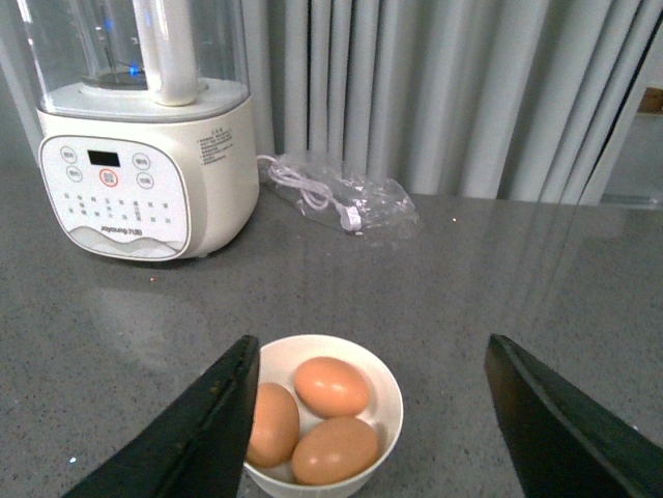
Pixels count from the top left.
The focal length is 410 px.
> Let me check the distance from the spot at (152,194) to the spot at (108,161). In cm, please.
It comes to 4.8 centimetres.
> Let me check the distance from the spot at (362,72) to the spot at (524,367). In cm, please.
It comes to 56.2 centimetres.
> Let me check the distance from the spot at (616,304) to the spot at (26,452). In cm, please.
It comes to 54.8 centimetres.
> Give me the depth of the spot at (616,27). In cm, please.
52.1 centimetres.
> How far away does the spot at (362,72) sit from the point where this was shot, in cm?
57.4 centimetres.
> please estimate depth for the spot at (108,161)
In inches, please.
It's 15.1 inches away.
